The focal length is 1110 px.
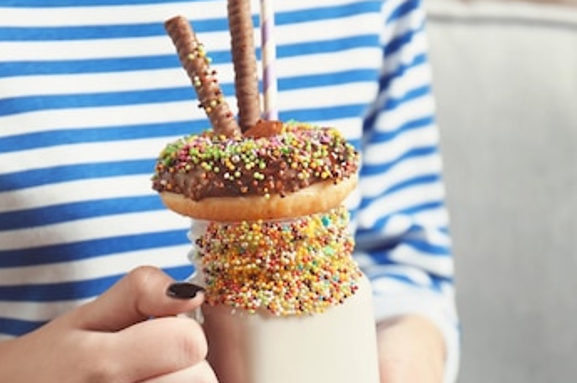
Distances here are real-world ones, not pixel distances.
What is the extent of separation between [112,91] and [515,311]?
2.21ft

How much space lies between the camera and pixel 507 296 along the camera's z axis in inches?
49.8

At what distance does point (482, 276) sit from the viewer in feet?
4.16

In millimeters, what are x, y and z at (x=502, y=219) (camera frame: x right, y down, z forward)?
(244, 33, 1263)

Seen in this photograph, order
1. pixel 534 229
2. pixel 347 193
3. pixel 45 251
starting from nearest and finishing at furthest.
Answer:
pixel 347 193, pixel 45 251, pixel 534 229

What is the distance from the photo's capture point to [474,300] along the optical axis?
50.1 inches

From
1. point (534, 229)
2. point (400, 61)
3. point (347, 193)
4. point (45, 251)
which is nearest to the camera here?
point (347, 193)

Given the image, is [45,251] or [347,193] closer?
[347,193]

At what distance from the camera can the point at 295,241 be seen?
585 millimetres

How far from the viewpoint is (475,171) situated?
127 cm

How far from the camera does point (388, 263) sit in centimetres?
90

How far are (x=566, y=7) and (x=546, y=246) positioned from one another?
0.34 metres

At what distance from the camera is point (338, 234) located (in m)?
0.61

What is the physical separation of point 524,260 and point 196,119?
610 mm

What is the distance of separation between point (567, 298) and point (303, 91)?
1.91 feet

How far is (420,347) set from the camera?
0.79 meters

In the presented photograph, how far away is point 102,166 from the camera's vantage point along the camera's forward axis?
73 cm

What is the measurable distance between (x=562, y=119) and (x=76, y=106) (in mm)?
691

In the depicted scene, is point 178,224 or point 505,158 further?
point 505,158

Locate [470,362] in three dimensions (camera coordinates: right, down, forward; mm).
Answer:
(211, 197, 1274)

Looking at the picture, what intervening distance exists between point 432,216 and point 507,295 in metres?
0.38

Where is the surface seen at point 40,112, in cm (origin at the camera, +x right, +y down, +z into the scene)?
(-16, -5, 72)

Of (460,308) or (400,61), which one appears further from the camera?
(460,308)
